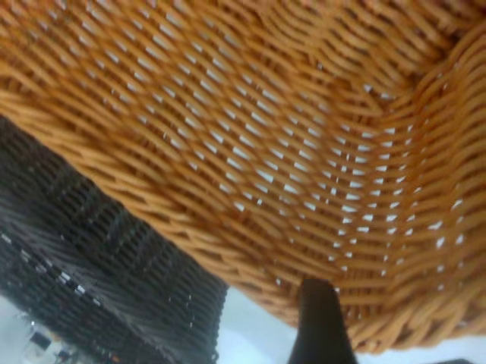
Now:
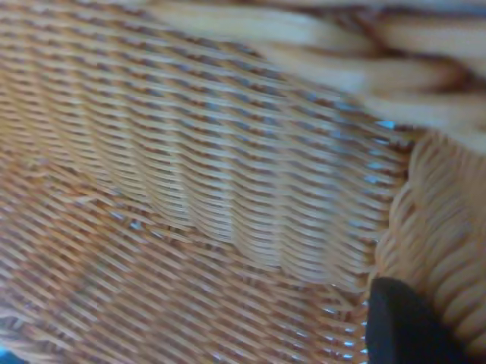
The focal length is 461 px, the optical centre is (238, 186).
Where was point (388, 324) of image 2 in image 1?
on the gripper
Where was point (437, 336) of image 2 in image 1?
on the gripper
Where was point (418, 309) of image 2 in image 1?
on the gripper
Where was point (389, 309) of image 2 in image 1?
on the gripper
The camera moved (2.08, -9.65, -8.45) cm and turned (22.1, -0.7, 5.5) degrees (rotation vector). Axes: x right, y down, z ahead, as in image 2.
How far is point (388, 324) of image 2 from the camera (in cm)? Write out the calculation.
Same point in image 1: it moves with the camera, so can't triangulate
Depth: about 10.3 cm
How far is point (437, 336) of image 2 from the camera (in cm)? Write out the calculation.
Same point in image 1: it moves with the camera, so can't triangulate
Depth: about 9.4 cm
